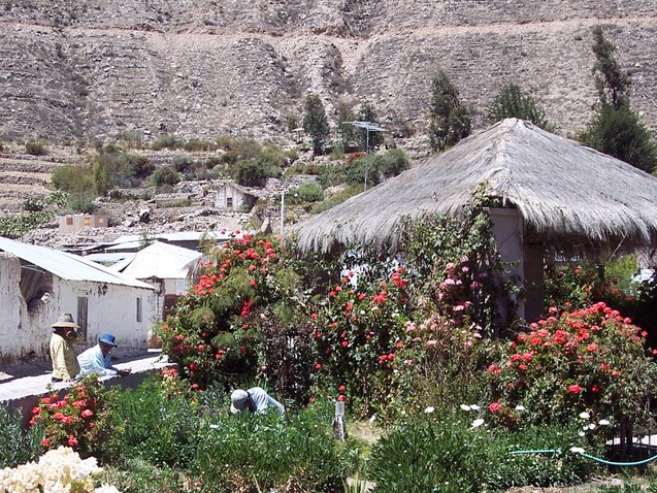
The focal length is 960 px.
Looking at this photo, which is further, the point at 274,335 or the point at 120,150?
the point at 120,150

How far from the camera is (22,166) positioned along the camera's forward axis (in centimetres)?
5325

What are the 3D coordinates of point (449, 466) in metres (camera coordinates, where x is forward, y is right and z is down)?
(6.88, 0.86, 1.58)

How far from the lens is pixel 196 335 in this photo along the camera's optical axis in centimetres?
1261

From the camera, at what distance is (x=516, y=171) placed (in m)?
11.5

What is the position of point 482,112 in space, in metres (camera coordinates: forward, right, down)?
(59.85, 9.39, -8.19)

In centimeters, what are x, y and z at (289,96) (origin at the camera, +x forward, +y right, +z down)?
(6800, -280, -1061)

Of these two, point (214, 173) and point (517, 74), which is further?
point (517, 74)

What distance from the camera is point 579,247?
50.8 feet

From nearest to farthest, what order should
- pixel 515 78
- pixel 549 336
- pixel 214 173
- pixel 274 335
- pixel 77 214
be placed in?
1. pixel 549 336
2. pixel 274 335
3. pixel 77 214
4. pixel 214 173
5. pixel 515 78

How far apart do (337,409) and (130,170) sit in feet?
148

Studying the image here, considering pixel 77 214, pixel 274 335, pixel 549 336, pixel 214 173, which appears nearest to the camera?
pixel 549 336

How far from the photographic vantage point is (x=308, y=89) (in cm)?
6932

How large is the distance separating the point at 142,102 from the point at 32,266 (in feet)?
156

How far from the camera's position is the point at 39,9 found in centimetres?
7291

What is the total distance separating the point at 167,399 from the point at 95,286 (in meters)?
13.3

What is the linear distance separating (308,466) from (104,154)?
50.8 m

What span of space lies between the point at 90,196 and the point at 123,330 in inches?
921

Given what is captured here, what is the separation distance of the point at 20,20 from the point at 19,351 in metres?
58.9

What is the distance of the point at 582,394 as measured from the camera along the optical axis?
922 cm

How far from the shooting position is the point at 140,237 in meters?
35.6

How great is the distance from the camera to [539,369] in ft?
31.4

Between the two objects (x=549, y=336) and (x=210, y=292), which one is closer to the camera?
(x=549, y=336)
